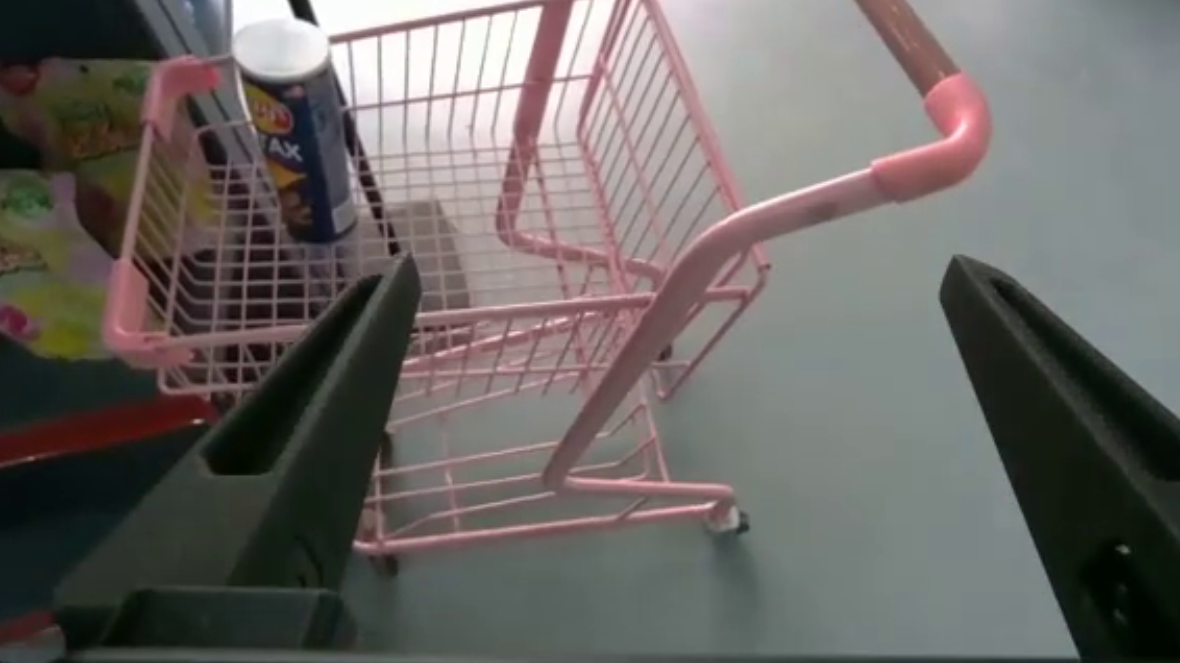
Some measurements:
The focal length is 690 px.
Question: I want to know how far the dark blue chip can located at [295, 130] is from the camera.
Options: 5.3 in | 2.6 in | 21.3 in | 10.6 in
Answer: 21.3 in

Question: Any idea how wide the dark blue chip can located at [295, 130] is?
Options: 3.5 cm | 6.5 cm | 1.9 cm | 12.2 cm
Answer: 6.5 cm

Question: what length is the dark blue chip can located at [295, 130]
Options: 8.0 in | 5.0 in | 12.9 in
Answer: 8.0 in

